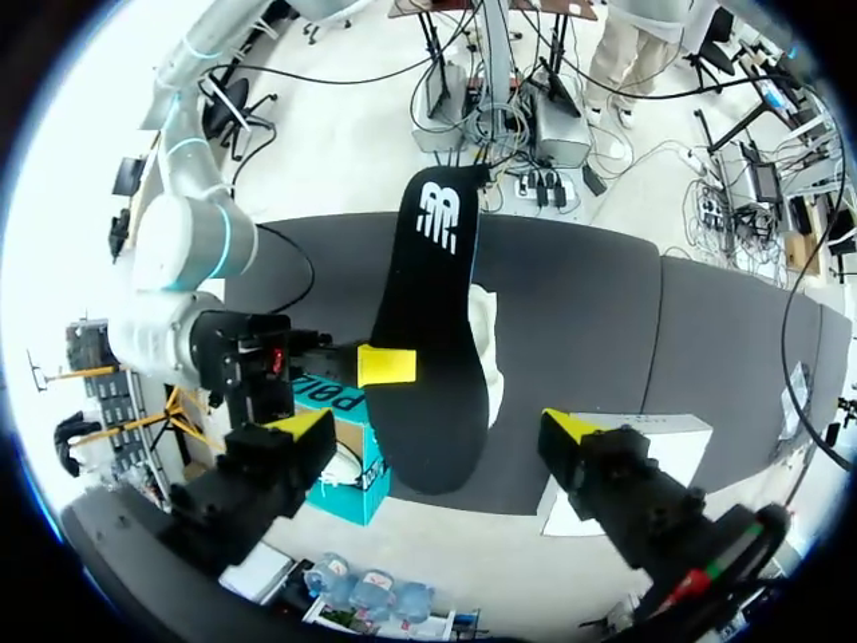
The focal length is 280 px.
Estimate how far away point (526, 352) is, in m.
0.55
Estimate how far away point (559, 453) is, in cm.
8.2
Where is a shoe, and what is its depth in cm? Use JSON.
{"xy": [626, 117], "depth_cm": 102.4}
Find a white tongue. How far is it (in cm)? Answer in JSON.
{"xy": [480, 302], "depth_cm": 49.3}
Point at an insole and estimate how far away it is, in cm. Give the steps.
Position in the image: (430, 421)
Endpoints: (372, 332), (470, 329)
Size in pixels = sqrt((470 - 372)**2 + (332 - 329)**2) = 98 px
Actual size ~ 7.0 cm
Distance = focal length * actual size / size in pixels = 280 * 7.0 / 98 = 20.0 cm
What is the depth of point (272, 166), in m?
1.58
